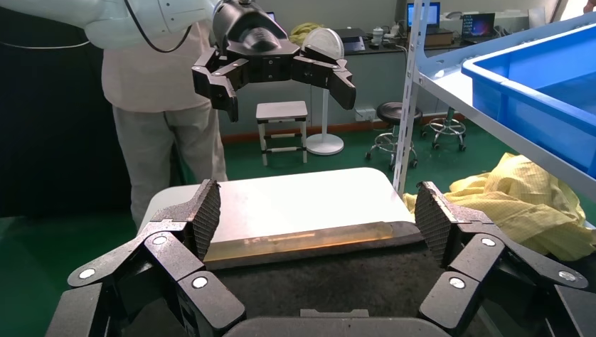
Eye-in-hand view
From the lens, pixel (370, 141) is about 2.6 metres away.
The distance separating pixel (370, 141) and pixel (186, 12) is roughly 2.3 metres.
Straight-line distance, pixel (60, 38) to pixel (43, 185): 0.9 metres.
